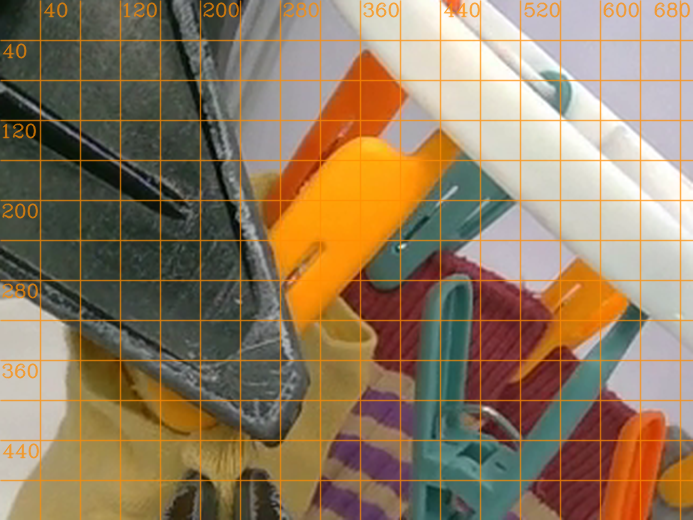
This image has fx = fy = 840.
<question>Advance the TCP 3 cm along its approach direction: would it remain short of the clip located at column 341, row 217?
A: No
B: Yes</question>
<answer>B</answer>
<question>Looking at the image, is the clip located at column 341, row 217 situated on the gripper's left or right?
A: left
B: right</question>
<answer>B</answer>
